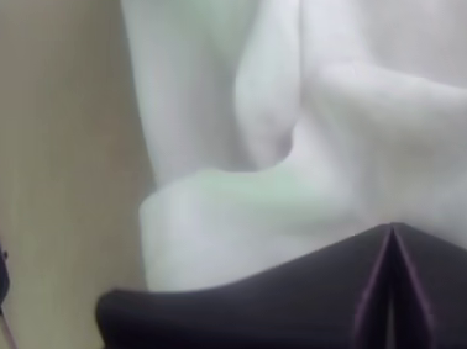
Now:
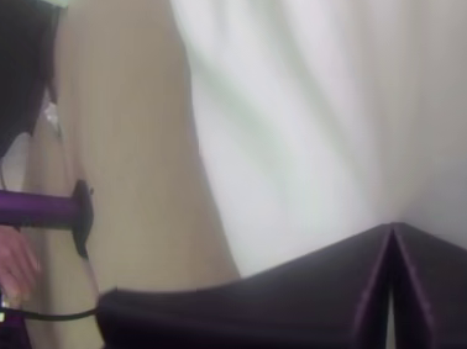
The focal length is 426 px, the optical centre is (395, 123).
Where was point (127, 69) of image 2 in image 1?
[43, 135]
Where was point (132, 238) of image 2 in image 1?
[59, 329]
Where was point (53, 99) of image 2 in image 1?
out of view
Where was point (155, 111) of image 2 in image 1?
[78, 209]
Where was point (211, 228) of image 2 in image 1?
out of view
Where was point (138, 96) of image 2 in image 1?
[57, 179]
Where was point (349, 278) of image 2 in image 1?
on the gripper
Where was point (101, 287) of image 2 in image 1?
out of view
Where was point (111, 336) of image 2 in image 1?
on the gripper
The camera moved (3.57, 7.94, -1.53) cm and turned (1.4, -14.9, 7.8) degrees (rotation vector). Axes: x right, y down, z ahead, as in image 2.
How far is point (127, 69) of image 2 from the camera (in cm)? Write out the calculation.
In image 1: (43, 135)
Lens distortion: too large to triangulate
Depth ~ 26.6 cm
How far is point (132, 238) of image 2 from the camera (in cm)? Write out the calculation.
In image 1: (59, 329)
Lens distortion: too large to triangulate
Depth ~ 23.0 cm
